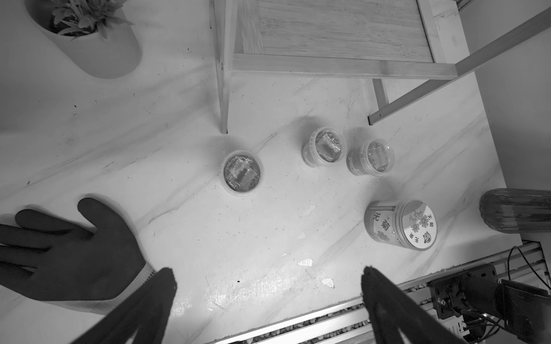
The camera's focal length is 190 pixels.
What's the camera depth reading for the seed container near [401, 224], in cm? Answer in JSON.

{"estimate_cm": 32.9}

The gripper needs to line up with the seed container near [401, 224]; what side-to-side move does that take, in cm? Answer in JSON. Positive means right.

{"right_cm": 22.2}

